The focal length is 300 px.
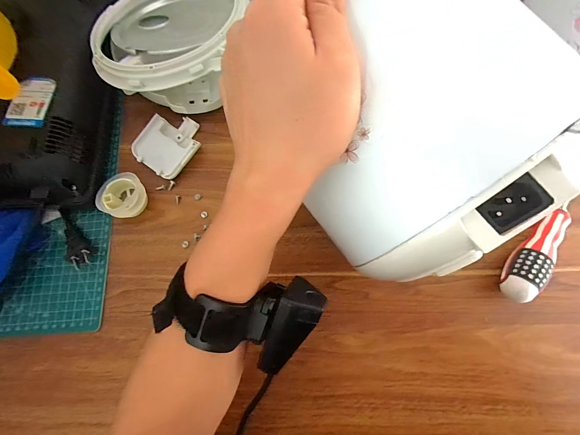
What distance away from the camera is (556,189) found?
0.151 m

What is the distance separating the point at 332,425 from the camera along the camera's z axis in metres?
0.291

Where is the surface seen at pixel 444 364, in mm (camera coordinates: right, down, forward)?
(154, 147, 301)

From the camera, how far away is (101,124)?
0.384 meters

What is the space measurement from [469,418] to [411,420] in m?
0.055

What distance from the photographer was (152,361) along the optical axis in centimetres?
19.5

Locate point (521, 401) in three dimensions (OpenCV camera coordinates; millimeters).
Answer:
(222, 177, 290)

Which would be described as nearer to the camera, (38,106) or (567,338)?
(567,338)

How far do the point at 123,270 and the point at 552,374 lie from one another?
0.451m

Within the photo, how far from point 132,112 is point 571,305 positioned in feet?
1.837

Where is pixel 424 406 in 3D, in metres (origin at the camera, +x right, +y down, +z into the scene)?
(0.130, 0.183, 0.292)

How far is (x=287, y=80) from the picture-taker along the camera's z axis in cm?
14.6

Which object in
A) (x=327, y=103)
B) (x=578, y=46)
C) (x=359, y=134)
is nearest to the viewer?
(x=327, y=103)

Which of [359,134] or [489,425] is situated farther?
[489,425]

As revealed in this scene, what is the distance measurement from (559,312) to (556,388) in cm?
7.3

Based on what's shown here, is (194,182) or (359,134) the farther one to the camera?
(194,182)

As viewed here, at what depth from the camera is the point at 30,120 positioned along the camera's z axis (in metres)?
0.322

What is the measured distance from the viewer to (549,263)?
29.1 cm

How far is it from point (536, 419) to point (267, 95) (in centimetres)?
37.5

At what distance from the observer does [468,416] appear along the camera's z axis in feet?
0.948

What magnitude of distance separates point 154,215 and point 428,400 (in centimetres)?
34.9

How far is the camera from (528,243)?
31.0cm

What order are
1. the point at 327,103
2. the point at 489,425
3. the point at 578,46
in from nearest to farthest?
the point at 327,103, the point at 489,425, the point at 578,46
